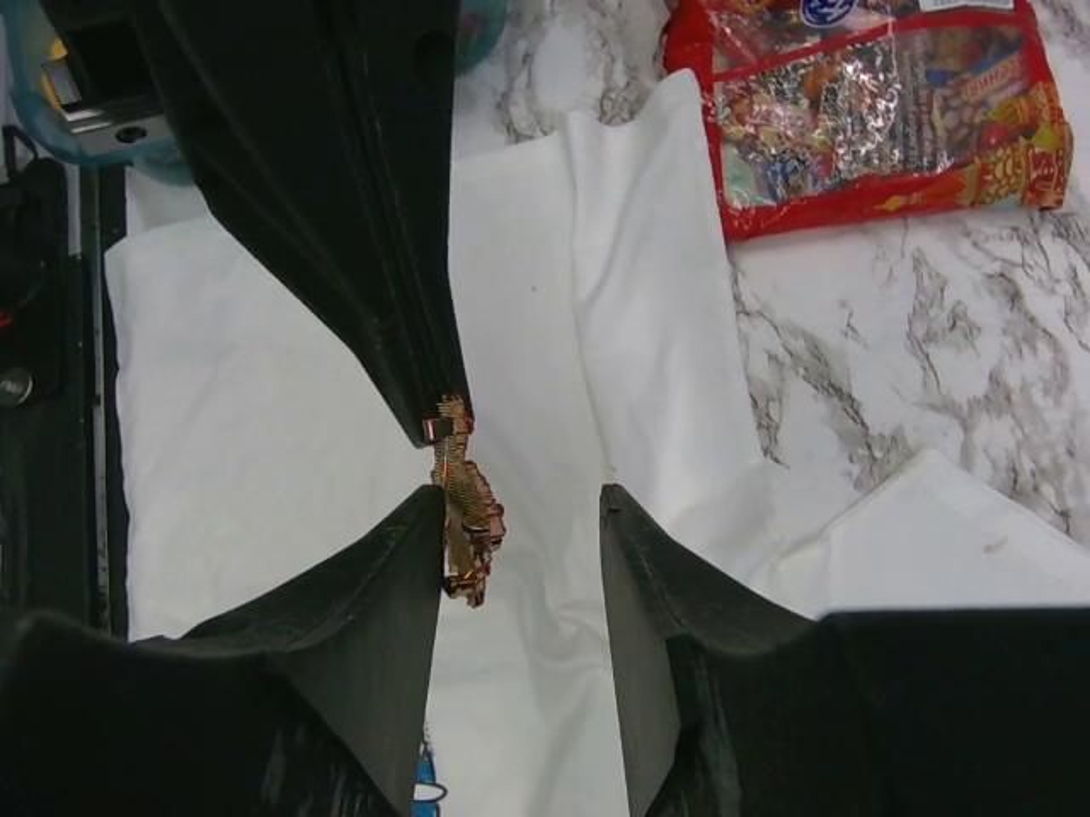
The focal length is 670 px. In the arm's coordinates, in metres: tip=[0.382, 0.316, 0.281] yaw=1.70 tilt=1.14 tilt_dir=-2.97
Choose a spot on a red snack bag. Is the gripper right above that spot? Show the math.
Red snack bag: at (854, 109)
Spot straight below the gripper: (522, 500)
Error right in the image ≈ 0.173 m
Error up in the image ≈ 0.260 m
Image right, in the arm's axes = (cos(yaw), sin(yaw)) = (cos(1.70), sin(1.70)) = (-0.129, 0.992)
Image up, in the arm's axes = (-sin(yaw), cos(yaw)) = (-0.992, -0.129)
Move = error right × image right + error up × image up = 0.173 × (-0.129, 0.992) + 0.260 × (-0.992, -0.129) = (-0.280, 0.138) m
New position = tip + move = (0.382, 0.316) + (-0.280, 0.138) = (0.102, 0.454) m
Distance to move = √((-0.280)² + 0.138²) = 0.312 m
Lined up (within 0.02 m)? 0.312 ≥ 0.02, so no
